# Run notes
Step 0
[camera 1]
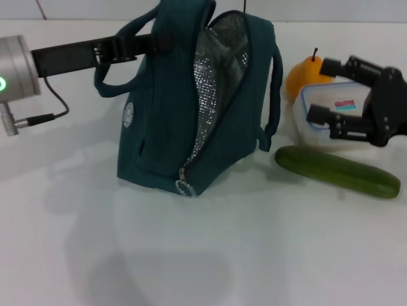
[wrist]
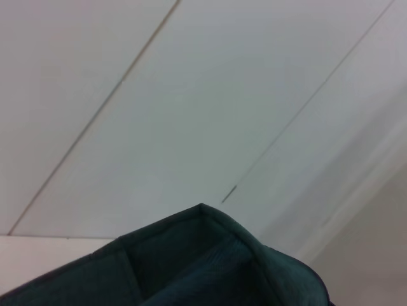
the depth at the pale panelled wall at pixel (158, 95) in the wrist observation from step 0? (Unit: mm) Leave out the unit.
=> 443
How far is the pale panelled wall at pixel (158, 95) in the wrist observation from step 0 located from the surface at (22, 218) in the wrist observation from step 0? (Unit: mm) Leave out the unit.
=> 208
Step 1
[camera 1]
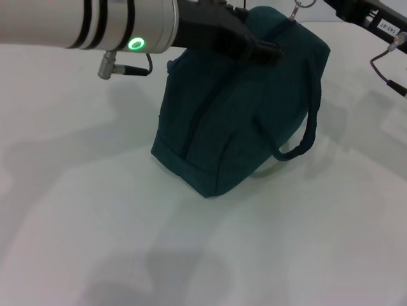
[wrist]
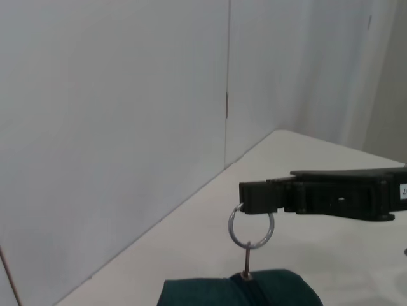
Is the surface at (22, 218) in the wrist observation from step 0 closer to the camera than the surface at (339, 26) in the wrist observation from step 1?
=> Yes
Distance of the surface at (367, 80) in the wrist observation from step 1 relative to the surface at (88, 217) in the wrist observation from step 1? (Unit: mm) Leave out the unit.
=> 1191
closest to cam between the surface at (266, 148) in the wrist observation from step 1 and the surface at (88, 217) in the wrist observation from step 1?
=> surface at (88, 217) in the wrist observation from step 1
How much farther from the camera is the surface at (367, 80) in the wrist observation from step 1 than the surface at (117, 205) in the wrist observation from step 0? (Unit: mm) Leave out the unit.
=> 805
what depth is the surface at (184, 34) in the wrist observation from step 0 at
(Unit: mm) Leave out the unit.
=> 407
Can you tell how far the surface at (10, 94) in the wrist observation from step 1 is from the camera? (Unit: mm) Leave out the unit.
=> 317
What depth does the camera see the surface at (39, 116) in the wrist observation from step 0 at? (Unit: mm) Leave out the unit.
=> 369
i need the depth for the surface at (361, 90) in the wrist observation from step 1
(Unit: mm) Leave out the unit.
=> 1326
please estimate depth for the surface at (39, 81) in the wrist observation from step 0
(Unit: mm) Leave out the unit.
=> 344
